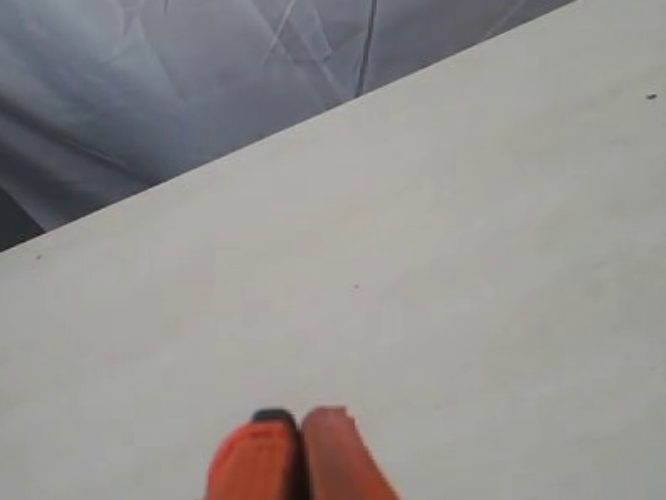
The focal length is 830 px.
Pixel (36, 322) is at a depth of 56.8 cm.
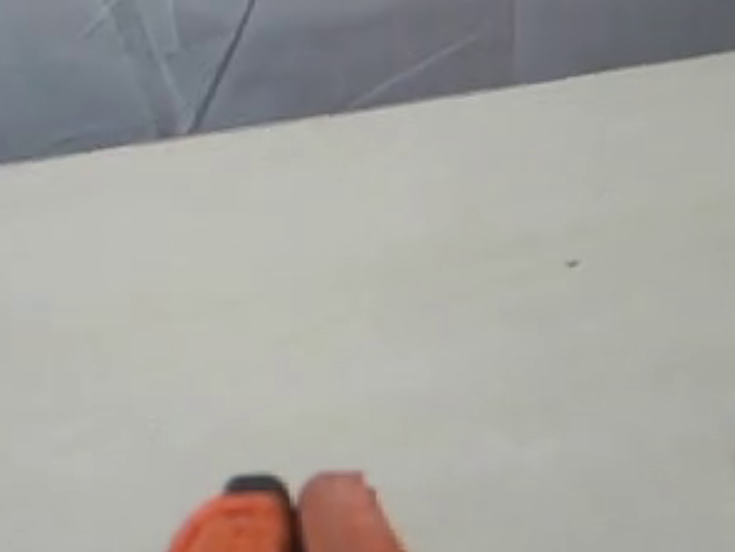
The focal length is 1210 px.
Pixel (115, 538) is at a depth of 45.4 cm.
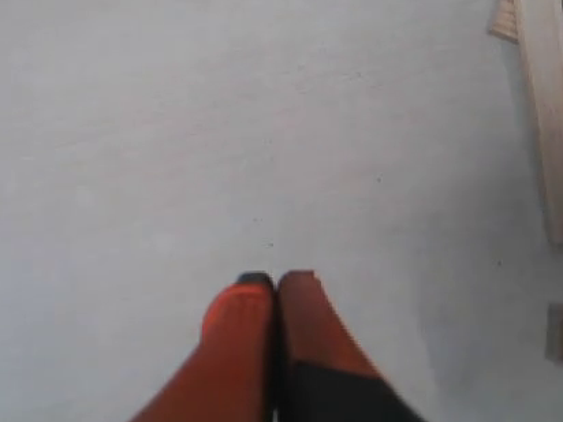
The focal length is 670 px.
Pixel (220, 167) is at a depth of 26.6 cm.
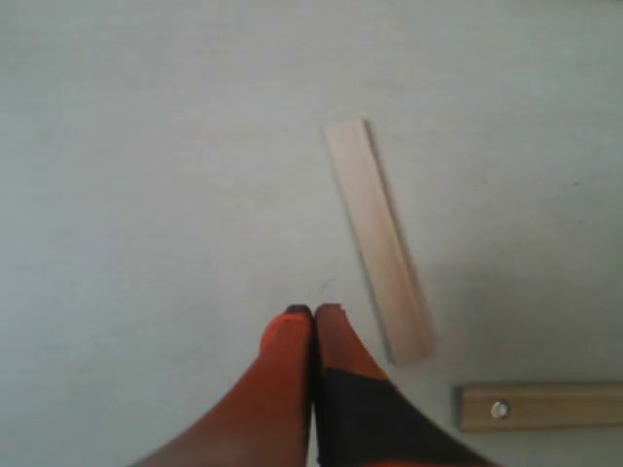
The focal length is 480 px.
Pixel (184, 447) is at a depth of 6.2 cm.
